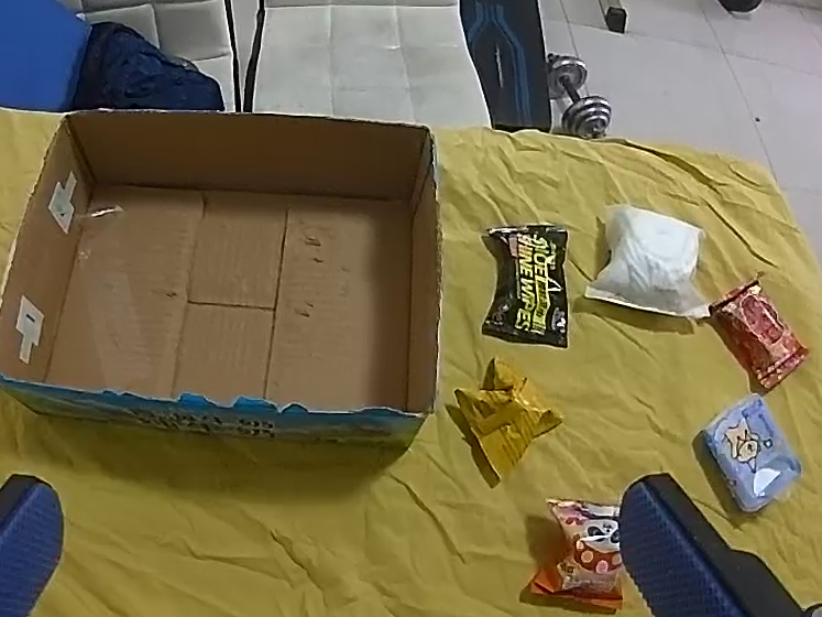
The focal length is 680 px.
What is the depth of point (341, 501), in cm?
50.2
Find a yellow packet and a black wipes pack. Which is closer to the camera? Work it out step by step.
Yellow packet: at (503, 417), depth ≈ 51.3 cm
Black wipes pack: at (528, 288), depth ≈ 59.0 cm
Depths: 51.3 < 59.0
Closer: yellow packet
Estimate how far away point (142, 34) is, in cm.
109.2
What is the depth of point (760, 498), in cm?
47.7
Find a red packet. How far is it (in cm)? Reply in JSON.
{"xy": [759, 334], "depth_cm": 55.8}
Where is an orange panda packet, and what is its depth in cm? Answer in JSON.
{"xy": [583, 552], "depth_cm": 45.1}
